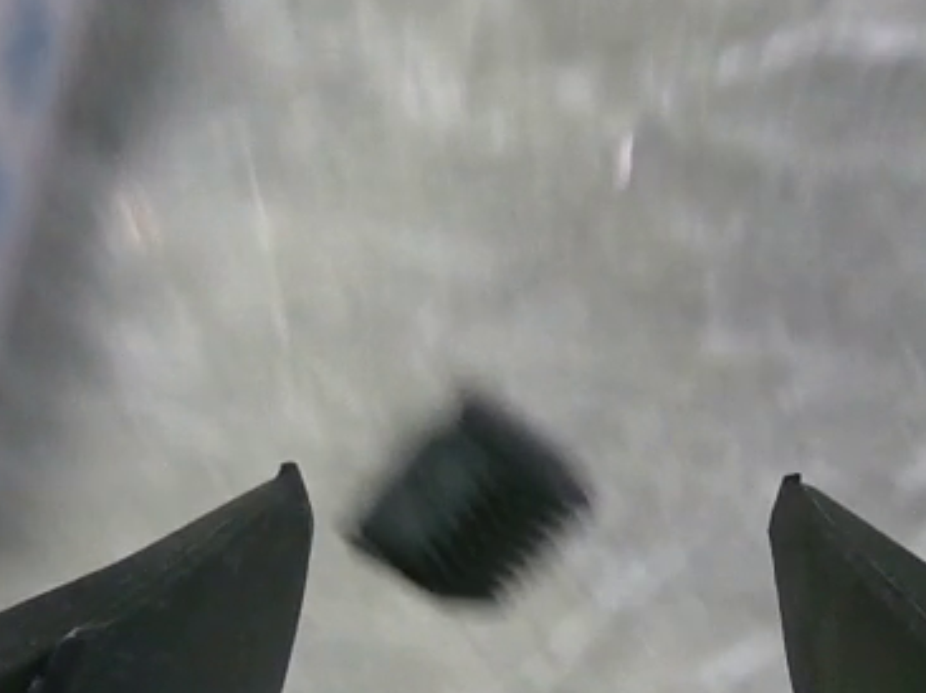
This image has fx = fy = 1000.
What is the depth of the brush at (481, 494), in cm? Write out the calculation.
Physical size ≈ 5.3 cm
Opposite edges: (401, 573), (541, 437)
Apparent size = sqrt((541 - 401)^2 + (573 - 437)^2) = 195 px
Depth = focal length * physical size / apparent size = 1000 * 5.3 / 195 = 27.2 cm
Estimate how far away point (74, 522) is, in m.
0.25
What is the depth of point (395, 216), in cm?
22.7
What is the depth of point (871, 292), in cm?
25.0
